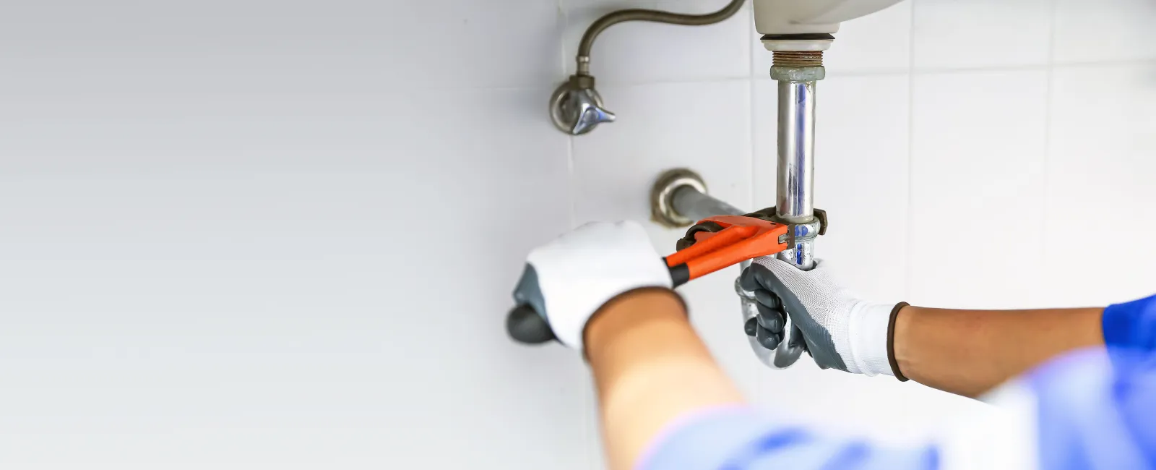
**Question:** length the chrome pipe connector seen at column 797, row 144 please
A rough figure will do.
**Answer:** around 21 centimeters

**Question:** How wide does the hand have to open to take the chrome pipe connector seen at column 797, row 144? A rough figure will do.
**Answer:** That'd be about 3 centimeters.

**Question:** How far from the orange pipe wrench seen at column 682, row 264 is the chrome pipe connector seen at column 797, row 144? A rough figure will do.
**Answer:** roughly 20 centimeters

